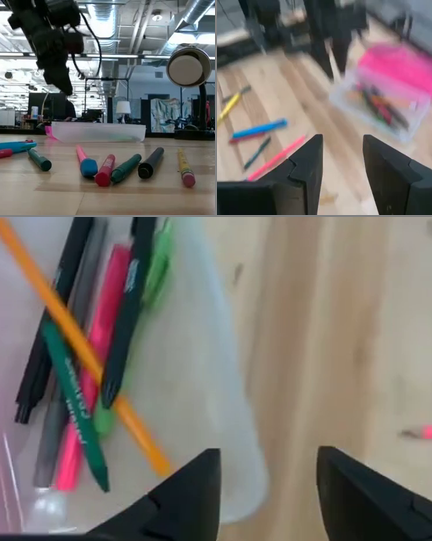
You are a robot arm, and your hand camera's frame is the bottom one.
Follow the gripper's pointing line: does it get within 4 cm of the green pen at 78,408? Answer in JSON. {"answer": false}
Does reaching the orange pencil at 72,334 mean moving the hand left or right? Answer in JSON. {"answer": "left"}
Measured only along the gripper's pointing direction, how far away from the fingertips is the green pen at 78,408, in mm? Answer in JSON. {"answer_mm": 74}
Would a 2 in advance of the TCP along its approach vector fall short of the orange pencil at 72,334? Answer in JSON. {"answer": true}
